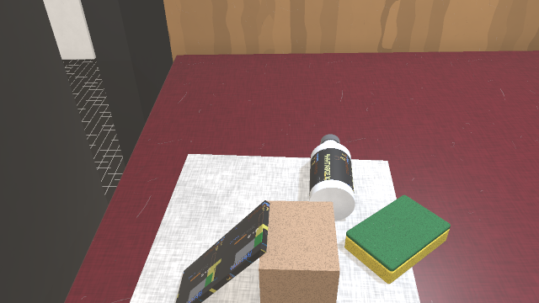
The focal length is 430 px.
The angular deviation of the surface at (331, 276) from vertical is 0 deg.
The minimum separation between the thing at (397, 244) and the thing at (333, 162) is 2.4 cm.
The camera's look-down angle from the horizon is 36 deg.
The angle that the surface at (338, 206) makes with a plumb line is 0 deg.
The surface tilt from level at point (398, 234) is 0 deg.
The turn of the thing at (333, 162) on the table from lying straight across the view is 84 deg.
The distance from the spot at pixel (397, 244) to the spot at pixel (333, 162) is 14.0 cm.
